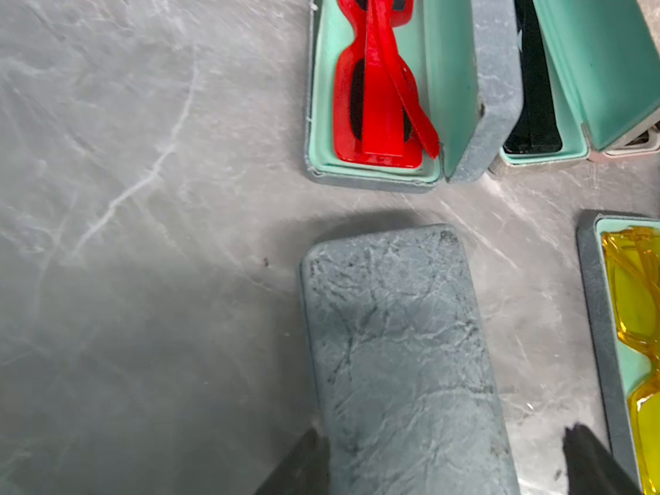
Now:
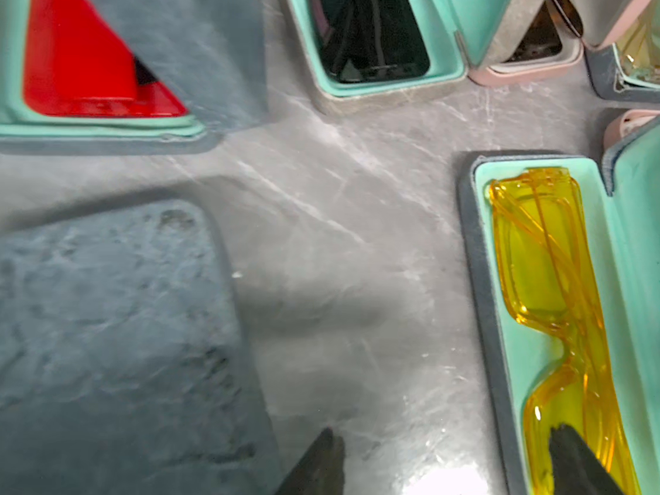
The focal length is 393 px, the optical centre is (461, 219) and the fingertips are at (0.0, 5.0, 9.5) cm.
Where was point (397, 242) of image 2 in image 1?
[538, 270]
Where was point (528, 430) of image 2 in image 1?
[633, 420]
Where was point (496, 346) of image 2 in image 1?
[611, 354]
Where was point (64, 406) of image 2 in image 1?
[396, 344]
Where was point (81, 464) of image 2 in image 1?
[405, 380]
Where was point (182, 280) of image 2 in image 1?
[452, 275]
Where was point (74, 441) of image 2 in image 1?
[402, 365]
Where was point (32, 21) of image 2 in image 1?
[335, 100]
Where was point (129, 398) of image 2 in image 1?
[428, 344]
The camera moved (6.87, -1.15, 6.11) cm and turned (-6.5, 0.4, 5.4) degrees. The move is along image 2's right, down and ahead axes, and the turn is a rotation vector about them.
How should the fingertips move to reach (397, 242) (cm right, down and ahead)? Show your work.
Match in image 1: (538, 270)
Lens distortion: small
Without the rotation = (538, 270) rotated by (6.5, -0.4, -5.4) degrees = (537, 218)
Shift in x = 537 - 397 = 140 px
Pixels from centre = 537 - 461 = 76 px
Depth = (focal length * move right - pixels from centre * move ahead) / shift = (393 * 6.87 - 76 * 6.11) / 140 = (2699.91 - 464.36) / 140 = 2235.55 / 140 = 16.0 cm
Right of the camera = (x - centre x) * depth / focal length = (397 - 461) * 16.0 / 393 = -2.6 cm
Down from the camera = (y - centre y) * depth / focal length = (242 - 219) * 16.0 / 393 = 0.9 cm
Offset = (right, down, depth) - fingertips = (-2.6, 0.9, 16.0) - (0.0, 5.0, 9.5) = (-2.6, -4.1, 6.5) cm
Would closing now pinch that exact spot? no
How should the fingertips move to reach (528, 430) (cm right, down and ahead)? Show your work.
Match in image 1: (633, 420)
Lens distortion: small
Without the rotation = (633, 420) rotated by (6.5, -0.4, -5.4) degrees = (637, 350)
Shift in x = 637 - 528 = 109 px
Pixels from centre = 637 - 461 = 176 px
Depth = (focal length * move right - pixels from centre * move ahead) / shift = (393 * 6.87 - 176 * 6.11) / 109 = (2699.91 - 1075.36) / 109 = 1624.55 / 109 = 14.9 cm
Right of the camera ~ 2.6 cm
Down from the camera ~ 7.5 cm
Offset = (right, down, depth) - fingertips = (2.6, 7.5, 14.9) - (0.0, 5.0, 9.5) = (2.6, 2.5, 5.4) cm
Would closing now pinch that exact spot? no
